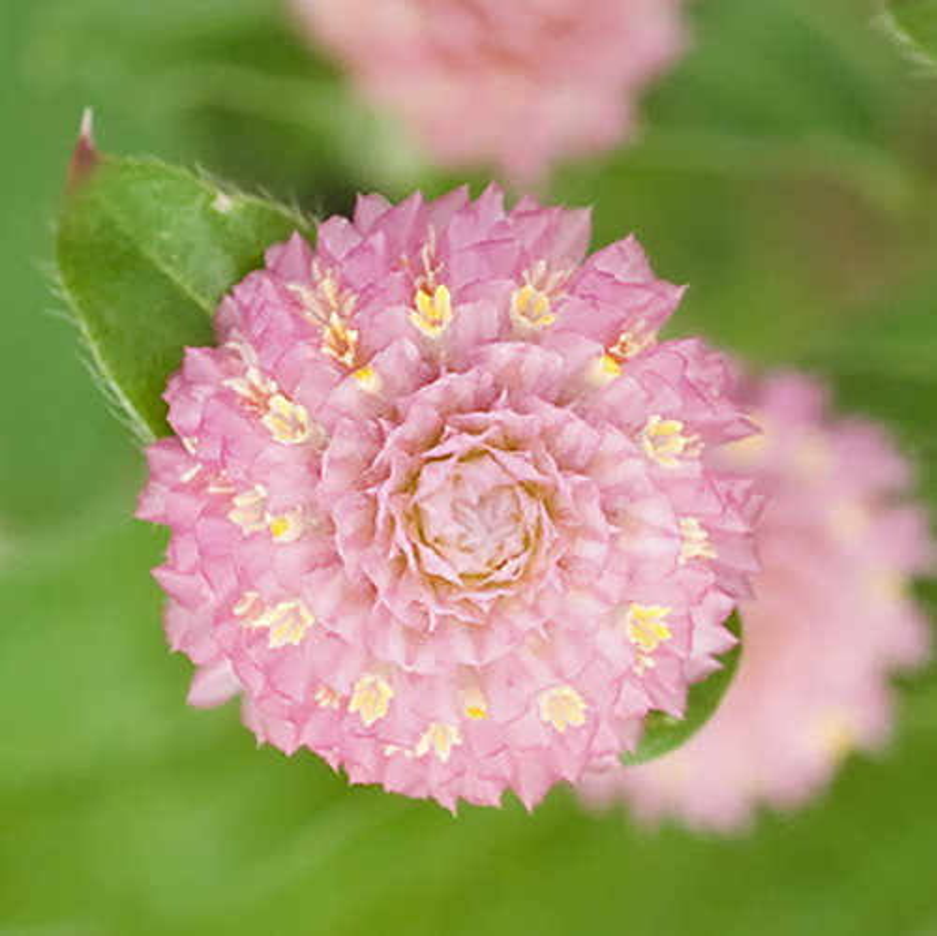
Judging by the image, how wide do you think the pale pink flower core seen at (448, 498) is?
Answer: 0.022 m
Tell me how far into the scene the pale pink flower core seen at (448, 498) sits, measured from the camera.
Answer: 0.065 m
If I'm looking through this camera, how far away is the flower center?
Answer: 0.065 m
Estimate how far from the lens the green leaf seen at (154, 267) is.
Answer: 0.071 m
